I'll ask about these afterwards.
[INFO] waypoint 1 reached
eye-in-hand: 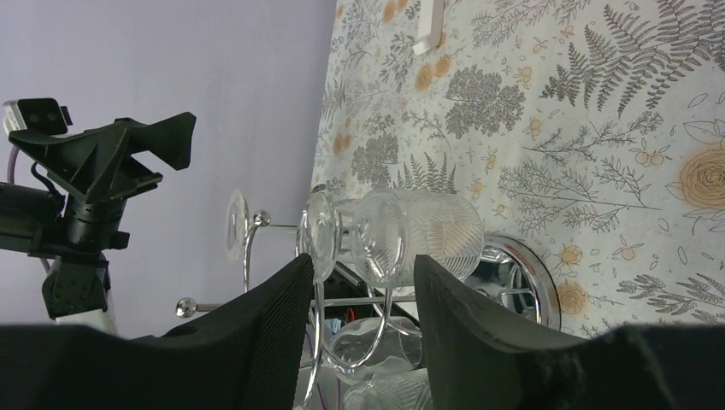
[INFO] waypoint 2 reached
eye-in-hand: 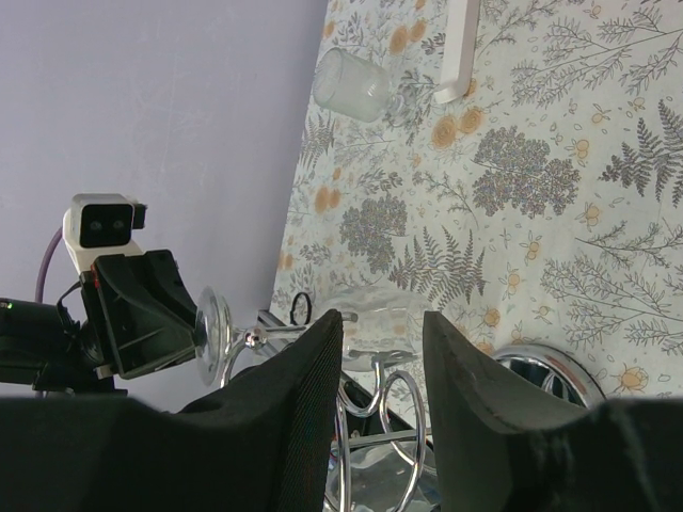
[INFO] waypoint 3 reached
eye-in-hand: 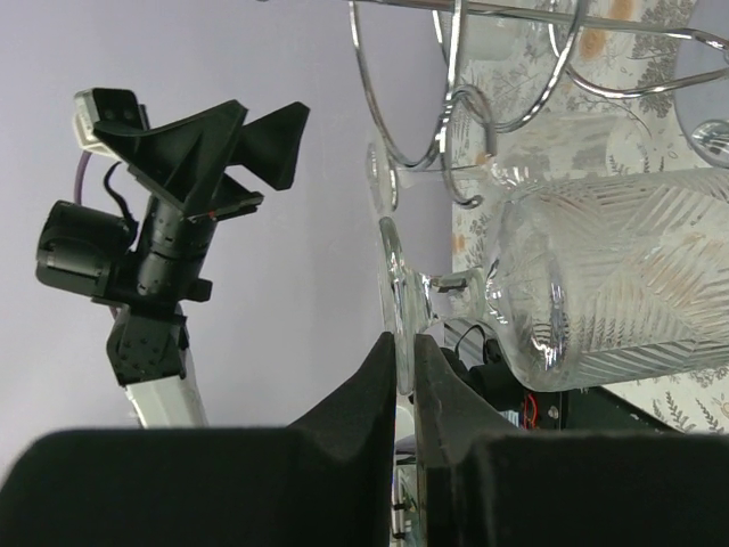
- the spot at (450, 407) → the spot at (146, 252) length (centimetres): 40.1
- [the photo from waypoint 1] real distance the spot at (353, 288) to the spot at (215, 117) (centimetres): 50.9
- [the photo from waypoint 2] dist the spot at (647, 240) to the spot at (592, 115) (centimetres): 11.9
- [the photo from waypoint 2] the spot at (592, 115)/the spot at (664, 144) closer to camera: spot at (664, 144)
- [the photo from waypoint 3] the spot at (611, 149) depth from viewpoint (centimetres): 43.5
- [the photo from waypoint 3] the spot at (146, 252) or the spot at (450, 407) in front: spot at (450, 407)
